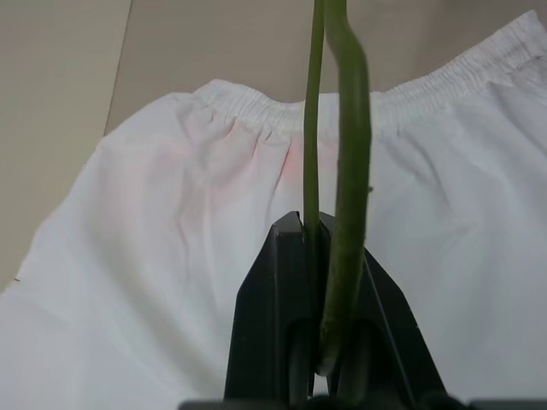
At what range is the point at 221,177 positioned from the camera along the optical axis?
0.218 metres

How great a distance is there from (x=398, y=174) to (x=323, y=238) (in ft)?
0.437

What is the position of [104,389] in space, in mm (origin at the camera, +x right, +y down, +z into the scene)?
(-88, 98, 179)

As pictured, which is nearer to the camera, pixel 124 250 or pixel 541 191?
pixel 541 191

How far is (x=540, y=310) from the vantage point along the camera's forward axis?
0.151m

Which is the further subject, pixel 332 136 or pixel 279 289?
pixel 332 136

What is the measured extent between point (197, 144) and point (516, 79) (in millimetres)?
194

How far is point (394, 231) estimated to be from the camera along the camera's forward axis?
0.590ft

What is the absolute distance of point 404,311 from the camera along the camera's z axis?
6.3 centimetres

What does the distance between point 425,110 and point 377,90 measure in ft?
0.145

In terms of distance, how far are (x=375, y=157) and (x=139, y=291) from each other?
0.161 m

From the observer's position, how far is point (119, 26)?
0.371 metres

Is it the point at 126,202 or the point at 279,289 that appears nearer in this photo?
the point at 279,289

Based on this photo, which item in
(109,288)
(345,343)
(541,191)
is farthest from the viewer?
(109,288)

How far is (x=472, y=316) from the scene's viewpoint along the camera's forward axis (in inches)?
6.13

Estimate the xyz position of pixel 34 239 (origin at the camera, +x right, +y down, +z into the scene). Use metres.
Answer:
(-0.169, 0.024, 0.241)

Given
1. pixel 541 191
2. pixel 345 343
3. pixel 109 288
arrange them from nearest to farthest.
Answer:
pixel 345 343
pixel 541 191
pixel 109 288

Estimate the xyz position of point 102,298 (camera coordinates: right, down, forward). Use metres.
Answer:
(-0.099, 0.055, 0.199)

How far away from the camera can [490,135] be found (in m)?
0.186

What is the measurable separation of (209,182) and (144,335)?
0.098 m

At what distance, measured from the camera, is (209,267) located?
198 millimetres

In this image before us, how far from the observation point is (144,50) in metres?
0.338

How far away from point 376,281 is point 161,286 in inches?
6.19
